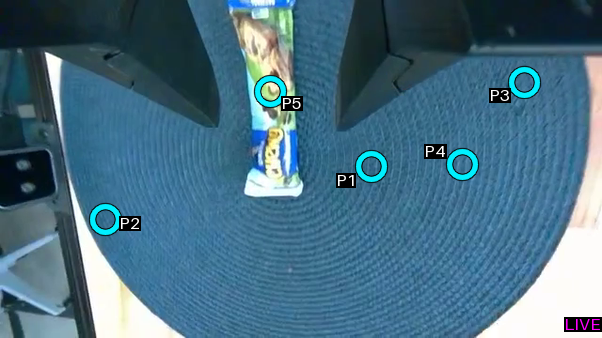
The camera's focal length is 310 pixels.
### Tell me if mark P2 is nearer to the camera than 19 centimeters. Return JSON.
{"result": false}

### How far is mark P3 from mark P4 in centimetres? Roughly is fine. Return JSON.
{"result_cm": 6}

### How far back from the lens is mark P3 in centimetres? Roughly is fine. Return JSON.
{"result_cm": 18}

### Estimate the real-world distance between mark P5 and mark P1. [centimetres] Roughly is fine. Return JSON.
{"result_cm": 8}

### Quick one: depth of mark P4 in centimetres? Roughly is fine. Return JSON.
{"result_cm": 20}

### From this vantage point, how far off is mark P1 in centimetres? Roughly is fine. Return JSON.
{"result_cm": 21}

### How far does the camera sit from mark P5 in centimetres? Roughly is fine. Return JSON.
{"result_cm": 20}

